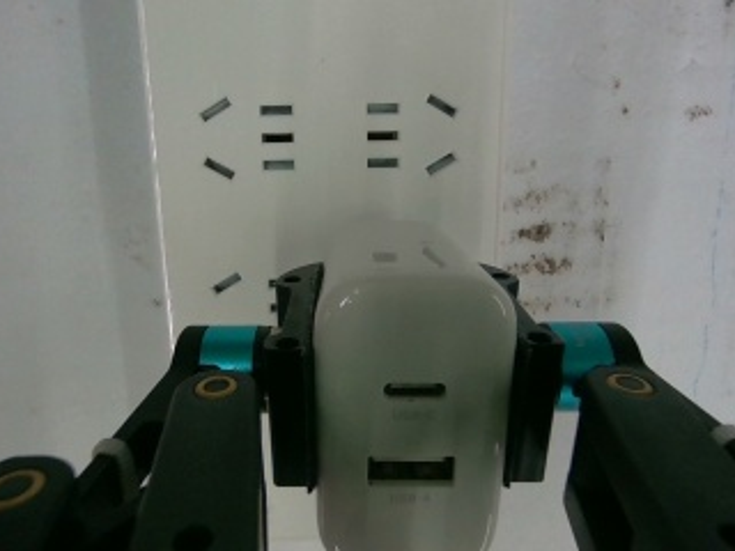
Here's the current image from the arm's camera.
Tell me the distance from the camera to the strip at x=325, y=70. Reply in plain English.
In this image, the depth of the strip at x=325, y=70 is roughly 117 mm.

Tell me how far into the scene the white USB charger at x=414, y=389 sits, measured from the camera. Reply in plain English.
The white USB charger at x=414, y=389 has a depth from the camera of 78 mm.

camera to point x=180, y=253 distance pls
Reply in plain English.
The camera is separated from point x=180, y=253 by 122 mm.

Compare the depth of point x=579, y=517 and point x=173, y=74. Which is farther? Reply in plain English.
Comparing how far point x=579, y=517 and point x=173, y=74 are from the camera, the farther is point x=173, y=74.

Please tell me the depth of point x=17, y=251 as seen from the camera. Reply in plain English.
From where the picture was taken, point x=17, y=251 is about 145 mm away.

what is distance of point x=662, y=409 to the camera
Reply in plain English.
The camera depth at point x=662, y=409 is 68 mm.

Where along the depth axis is point x=106, y=368, counting from the camera? Reply in plain English.
The distance between the lens and point x=106, y=368 is 155 mm.

Give an estimate of the distance between the strip at x=325, y=70 and the white USB charger at x=414, y=389. Reply in plain English.
The real-world distance between the strip at x=325, y=70 and the white USB charger at x=414, y=389 is approximately 78 mm.

